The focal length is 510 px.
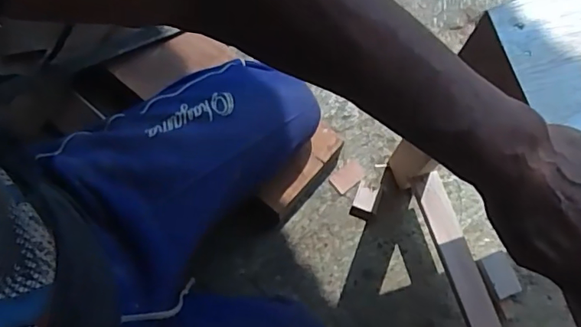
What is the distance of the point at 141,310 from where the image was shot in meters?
0.541

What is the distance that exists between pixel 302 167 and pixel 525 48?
1.434ft

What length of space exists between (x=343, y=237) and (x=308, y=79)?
0.519 meters

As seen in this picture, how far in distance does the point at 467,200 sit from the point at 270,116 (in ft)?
1.235

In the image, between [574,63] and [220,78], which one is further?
[220,78]

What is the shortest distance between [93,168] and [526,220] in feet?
1.421

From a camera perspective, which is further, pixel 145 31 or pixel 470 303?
pixel 145 31

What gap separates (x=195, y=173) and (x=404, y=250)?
1.247ft

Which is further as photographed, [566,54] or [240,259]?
[240,259]

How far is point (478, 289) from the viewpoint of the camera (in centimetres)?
69.4

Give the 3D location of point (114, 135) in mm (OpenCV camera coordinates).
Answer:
(-196, -31, 582)

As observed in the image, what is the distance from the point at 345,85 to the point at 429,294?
0.568m

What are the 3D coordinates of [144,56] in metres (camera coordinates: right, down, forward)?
(-0.229, -0.169, 0.817)

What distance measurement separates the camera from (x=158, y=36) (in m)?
0.809

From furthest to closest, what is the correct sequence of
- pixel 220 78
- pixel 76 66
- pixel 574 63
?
pixel 76 66
pixel 220 78
pixel 574 63

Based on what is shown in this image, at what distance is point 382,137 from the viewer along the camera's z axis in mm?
843

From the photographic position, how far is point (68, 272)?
1.507 ft

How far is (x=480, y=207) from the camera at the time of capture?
32.06 inches

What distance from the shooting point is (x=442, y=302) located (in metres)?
0.783

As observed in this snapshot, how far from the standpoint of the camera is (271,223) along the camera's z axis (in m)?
0.814

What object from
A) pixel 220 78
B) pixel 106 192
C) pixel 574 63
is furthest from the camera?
pixel 220 78

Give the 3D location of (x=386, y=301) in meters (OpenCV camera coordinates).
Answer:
(0.149, 0.213, 0.789)

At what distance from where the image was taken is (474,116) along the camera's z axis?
299 millimetres
